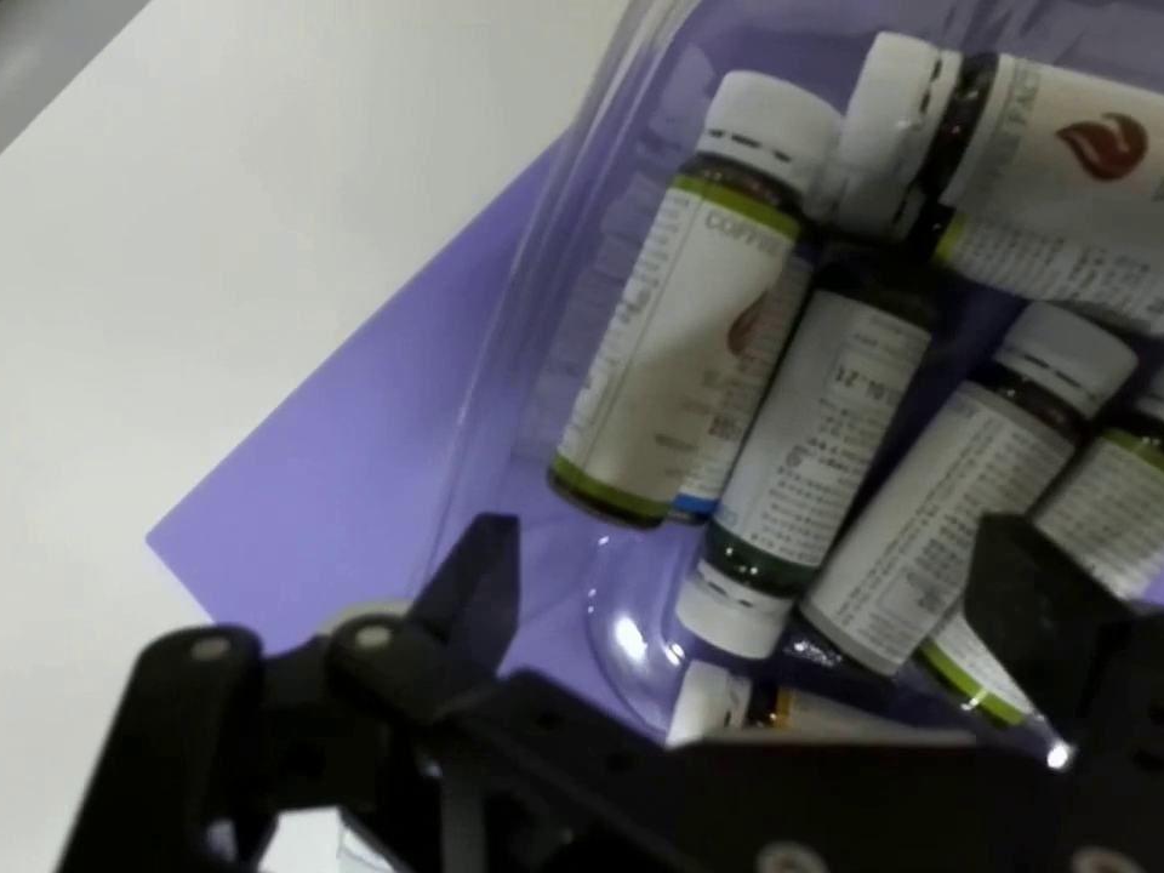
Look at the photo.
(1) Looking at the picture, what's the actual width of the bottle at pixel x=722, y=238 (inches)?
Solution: About 1.0 in
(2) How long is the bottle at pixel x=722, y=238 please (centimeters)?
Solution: About 8.4 cm
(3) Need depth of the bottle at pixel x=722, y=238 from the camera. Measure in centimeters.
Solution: About 15.6 cm
